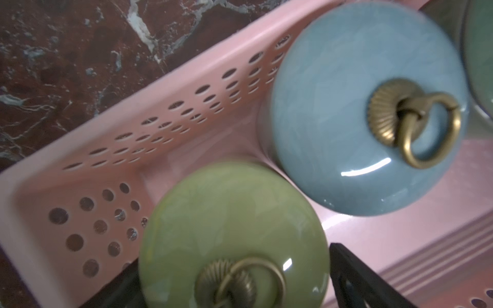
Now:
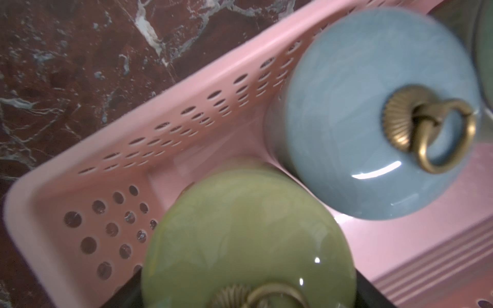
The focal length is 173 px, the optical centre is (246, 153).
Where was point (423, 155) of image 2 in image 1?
[408, 150]
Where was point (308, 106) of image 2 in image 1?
[294, 100]
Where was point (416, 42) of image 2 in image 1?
[402, 35]
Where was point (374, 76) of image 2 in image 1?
[360, 70]
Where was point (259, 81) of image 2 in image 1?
[250, 77]
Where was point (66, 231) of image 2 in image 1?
[51, 228]
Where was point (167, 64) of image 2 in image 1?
[160, 61]
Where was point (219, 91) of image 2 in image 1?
[208, 85]
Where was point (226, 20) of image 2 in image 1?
[219, 17]
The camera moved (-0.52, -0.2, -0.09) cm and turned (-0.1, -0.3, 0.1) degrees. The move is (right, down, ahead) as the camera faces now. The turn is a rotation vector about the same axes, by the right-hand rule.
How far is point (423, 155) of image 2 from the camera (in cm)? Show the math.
Match in image 1: (408, 150)
Lens distortion: small
With the camera's turn undone = (408, 150) rotated by (0.1, 0.3, -0.1) degrees = (410, 149)
Disparity in x = 410 - 423 = -13 px
Pixels from centre = 410 - 246 = 164 px
Depth = (focal length * move right - pixels from centre * move ahead) / disparity = (173 * (-0.52) - 164 * (-0.09)) / (-13) = (-89.96 - (-14.76)) / (-13) = -75.2 / (-13) = 5.8 cm
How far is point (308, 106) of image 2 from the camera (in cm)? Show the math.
Match in image 1: (294, 100)
Lens distortion: small
With the camera's turn undone = (294, 100) rotated by (0.1, 0.3, -0.1) degrees = (295, 100)
Disparity in x = 295 - 308 = -13 px
Pixels from centre = 295 - 246 = 49 px
Depth = (focal length * move right - pixels from centre * move ahead) / disparity = (173 * (-0.52) - 49 * (-0.09)) / (-13) = (-89.96 - (-4.41)) / (-13) = -85.55 / (-13) = 6.6 cm
